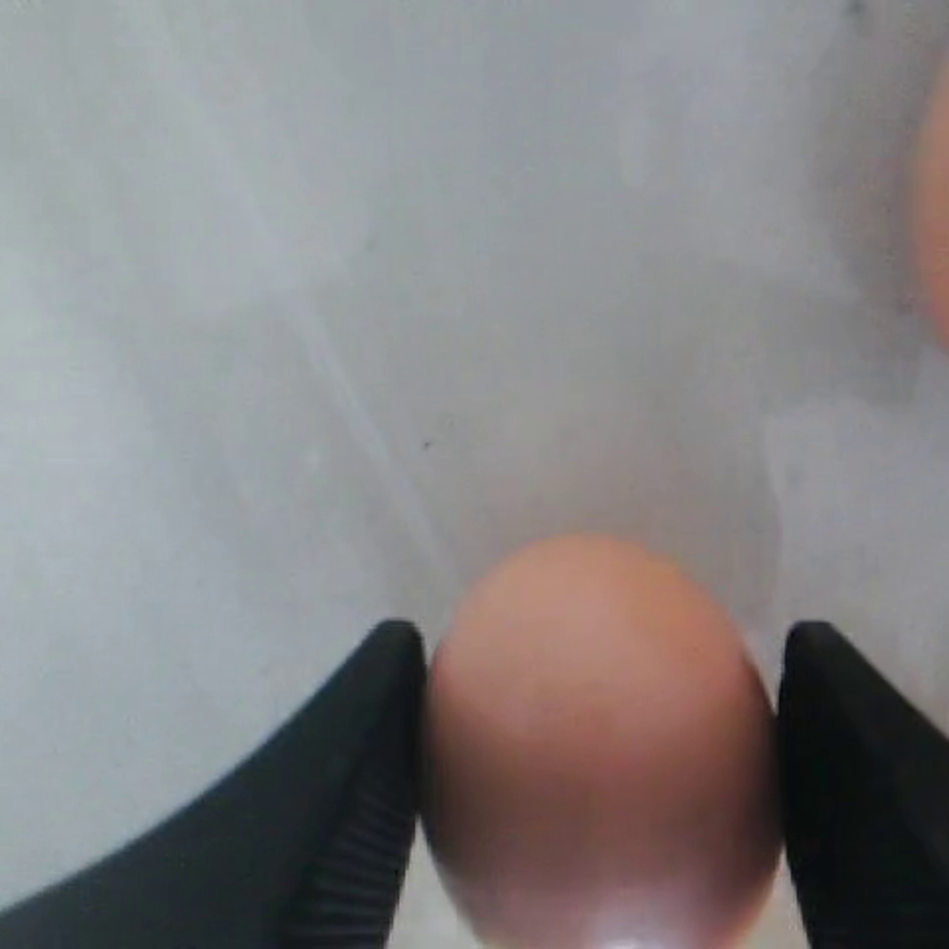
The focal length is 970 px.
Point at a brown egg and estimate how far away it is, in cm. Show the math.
Location: (600, 815)
Edges: (428, 742), (772, 742)
Size in the image = 772 − 428 = 344 px
Physical size ≈ 3.8 cm
Depth = focal length × physical size / size in the image = 970 × 3.8 / 344 = 10.7 cm
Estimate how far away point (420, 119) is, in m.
0.110
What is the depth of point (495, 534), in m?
0.131
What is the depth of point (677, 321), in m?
0.121
